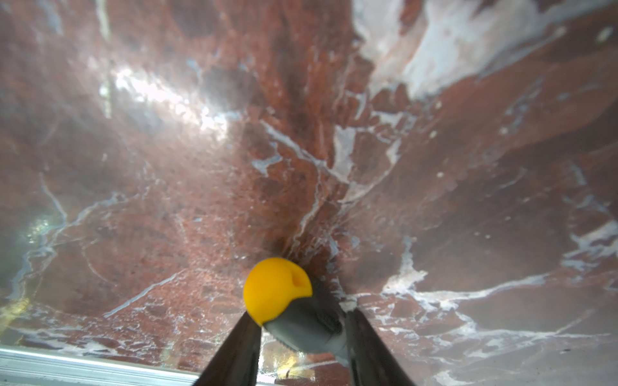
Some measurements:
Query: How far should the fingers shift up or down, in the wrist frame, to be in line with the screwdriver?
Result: Up by 2.3 cm.
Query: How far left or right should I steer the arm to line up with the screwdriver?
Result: Left by 0.9 cm.
